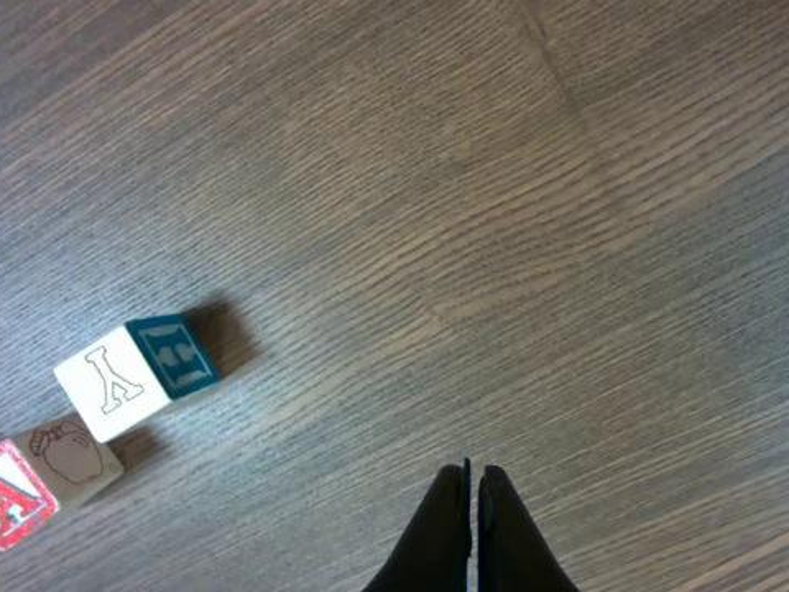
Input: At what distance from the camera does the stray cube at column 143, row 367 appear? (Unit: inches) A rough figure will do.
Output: Around 7 inches.
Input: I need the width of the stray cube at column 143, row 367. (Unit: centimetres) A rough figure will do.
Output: Around 3 centimetres.
